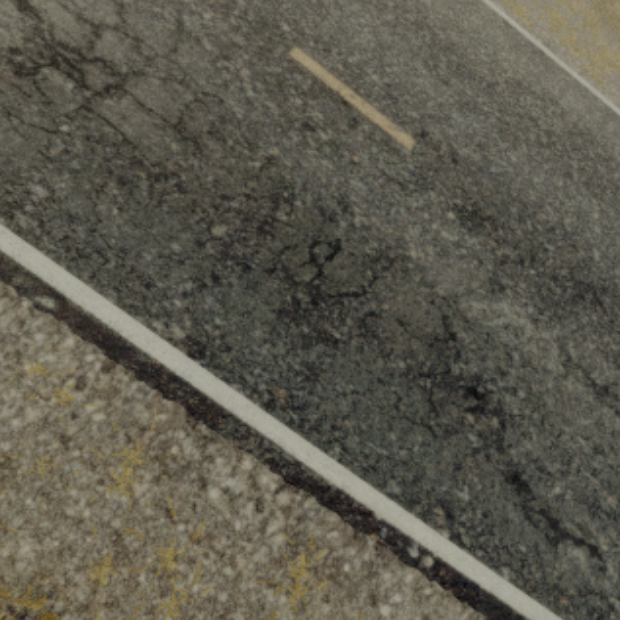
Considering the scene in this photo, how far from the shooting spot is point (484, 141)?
767 centimetres

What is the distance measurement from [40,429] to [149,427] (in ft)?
2.66

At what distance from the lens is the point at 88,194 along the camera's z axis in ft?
17.8

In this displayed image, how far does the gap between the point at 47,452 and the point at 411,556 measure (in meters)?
3.18

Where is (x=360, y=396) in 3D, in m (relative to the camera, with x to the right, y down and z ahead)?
(0.48, 0.75, 5.94)

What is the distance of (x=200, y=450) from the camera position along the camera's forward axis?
17.7ft

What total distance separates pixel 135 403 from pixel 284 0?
16.0 feet

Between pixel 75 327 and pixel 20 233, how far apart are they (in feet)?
2.93

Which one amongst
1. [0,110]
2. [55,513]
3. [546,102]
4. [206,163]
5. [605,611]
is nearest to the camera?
[55,513]

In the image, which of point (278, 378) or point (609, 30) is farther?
point (609, 30)

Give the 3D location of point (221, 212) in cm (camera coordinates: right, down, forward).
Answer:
(-83, -96, 589)

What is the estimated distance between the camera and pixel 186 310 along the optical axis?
5520 mm

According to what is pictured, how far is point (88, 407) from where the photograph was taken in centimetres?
515

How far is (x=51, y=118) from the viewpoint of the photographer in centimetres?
548

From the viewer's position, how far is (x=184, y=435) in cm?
537

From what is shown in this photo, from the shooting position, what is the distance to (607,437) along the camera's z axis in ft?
22.8

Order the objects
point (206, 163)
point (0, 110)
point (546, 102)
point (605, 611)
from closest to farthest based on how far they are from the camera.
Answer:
point (0, 110)
point (206, 163)
point (605, 611)
point (546, 102)

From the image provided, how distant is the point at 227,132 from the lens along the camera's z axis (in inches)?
242

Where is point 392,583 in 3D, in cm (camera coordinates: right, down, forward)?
(71, 230, 572)

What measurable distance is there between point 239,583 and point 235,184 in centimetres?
343

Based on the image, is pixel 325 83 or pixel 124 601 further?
pixel 325 83

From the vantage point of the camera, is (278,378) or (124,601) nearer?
(124,601)

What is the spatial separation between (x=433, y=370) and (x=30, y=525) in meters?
3.69
